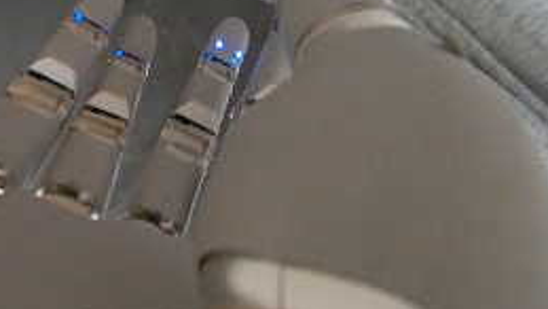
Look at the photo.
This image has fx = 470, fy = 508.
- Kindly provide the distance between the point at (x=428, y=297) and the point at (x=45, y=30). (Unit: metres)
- 0.329 metres
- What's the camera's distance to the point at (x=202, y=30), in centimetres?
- 38.8 centimetres
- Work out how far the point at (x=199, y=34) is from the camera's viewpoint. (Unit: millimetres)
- 388 millimetres
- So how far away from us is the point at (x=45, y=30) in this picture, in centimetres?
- 30.9 centimetres
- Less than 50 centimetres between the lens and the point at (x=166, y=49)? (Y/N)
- Y
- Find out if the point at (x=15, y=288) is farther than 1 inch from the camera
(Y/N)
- Y
